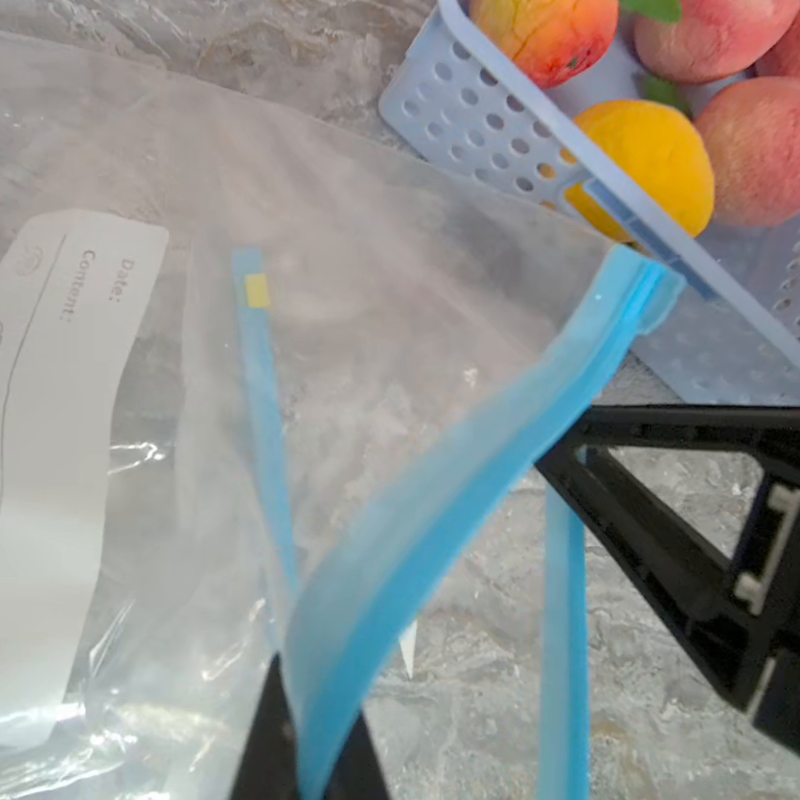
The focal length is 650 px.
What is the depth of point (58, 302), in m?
0.247
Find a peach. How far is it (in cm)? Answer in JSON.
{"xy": [767, 123], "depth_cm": 31.3}
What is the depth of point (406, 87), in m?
0.286
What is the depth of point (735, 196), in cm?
32.3
